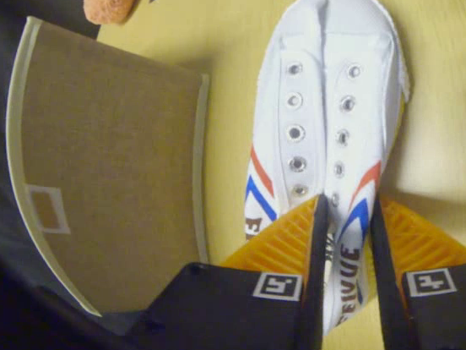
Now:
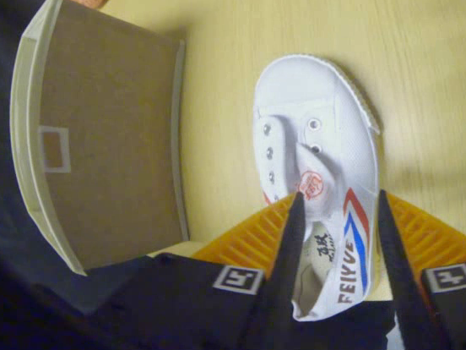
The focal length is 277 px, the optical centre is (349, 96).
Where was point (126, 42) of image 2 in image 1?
[127, 80]
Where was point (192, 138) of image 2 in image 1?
[218, 196]
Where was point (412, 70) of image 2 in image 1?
out of view
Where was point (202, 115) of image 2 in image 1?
[230, 172]
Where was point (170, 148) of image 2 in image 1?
[193, 205]
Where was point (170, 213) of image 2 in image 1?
hidden
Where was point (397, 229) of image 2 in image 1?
on the gripper
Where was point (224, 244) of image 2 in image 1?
on the gripper
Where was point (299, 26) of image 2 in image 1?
hidden
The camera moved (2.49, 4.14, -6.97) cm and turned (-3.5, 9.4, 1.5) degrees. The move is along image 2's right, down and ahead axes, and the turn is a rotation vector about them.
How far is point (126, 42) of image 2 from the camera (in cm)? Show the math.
In image 1: (127, 80)
Lens distortion: too large to triangulate
Depth by eye ≈ 19.8 cm
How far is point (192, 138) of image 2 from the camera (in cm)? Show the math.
In image 1: (218, 196)
Lens distortion: too large to triangulate
Depth by eye ≈ 26.9 cm
